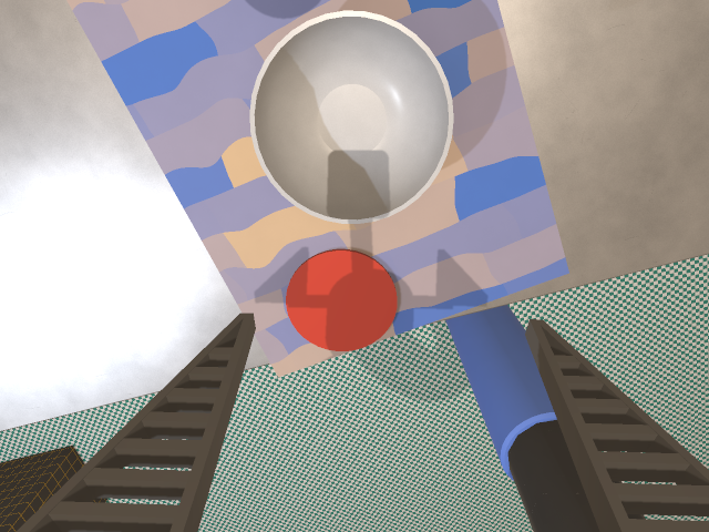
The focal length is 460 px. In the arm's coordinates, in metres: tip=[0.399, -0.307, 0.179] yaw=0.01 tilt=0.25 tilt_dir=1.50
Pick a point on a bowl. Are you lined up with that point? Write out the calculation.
Bowl: pixel (351, 116)
Going straight down, the gripper lands at: (372, 200)
Gap right in the image ≈ -0.015 m
Gap up in the image ≈ 0.055 m
Image right, in the arm's axes = (cos(yaw), sin(yaw)) = (cos(0.01), sin(0.01)) = (1.000, 0.010)
Image up, in the arm's axes = (-sin(yaw), cos(yaw)) = (-0.010, 1.000)
Move = gap right × image right + gap up × image up = -0.015 × (1.000, 0.010) + 0.055 × (-0.010, 1.000) = (-0.016, 0.055) m
Goal = tip + move = (0.399, -0.307) + (-0.016, 0.055) = (0.383, -0.252) m
Length of the move = √((-0.016)² + 0.055²) = 0.057 m
Lined up (within 0.02 m)? 0.057 ≥ 0.02, so no
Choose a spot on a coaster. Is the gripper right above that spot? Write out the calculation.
Coaster: pixel (341, 299)
Going straight down, the gripper lands at: (372, 200)
Gap right in the image ≈ -0.022 m
Gap up in the image ≈ -0.089 m
Image right, in the arm's axes = (cos(yaw), sin(yaw)) = (cos(0.01), sin(0.01)) = (1.000, 0.010)
Image up, in the arm's axes = (-sin(yaw), cos(yaw)) = (-0.010, 1.000)
Move = gap right × image right + gap up × image up = -0.022 × (1.000, 0.010) + (-0.089) × (-0.010, 1.000) = (-0.021, -0.089) m
Goal = tip + move = (0.399, -0.307) + (-0.021, -0.089) = (0.378, -0.396) m
Length of the move = √((-0.021)² + (-0.089)²) = 0.091 m
Lined up (within 0.02 m)? 0.091 ≥ 0.02, so no
